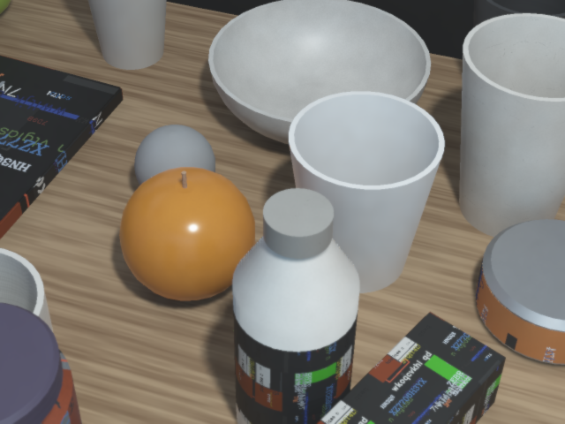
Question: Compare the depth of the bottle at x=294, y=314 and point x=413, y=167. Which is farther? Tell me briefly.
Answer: Point x=413, y=167 is more distant.

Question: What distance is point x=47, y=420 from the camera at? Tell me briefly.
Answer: 39.4 cm from the camera.

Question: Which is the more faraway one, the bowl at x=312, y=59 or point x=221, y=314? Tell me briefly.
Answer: the bowl at x=312, y=59

